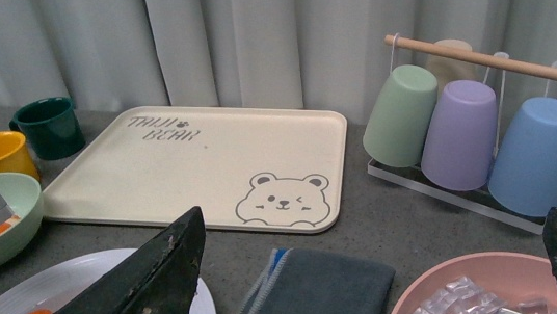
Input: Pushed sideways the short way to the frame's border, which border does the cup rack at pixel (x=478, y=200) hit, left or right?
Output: Right
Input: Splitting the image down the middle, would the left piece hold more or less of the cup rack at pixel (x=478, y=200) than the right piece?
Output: Less
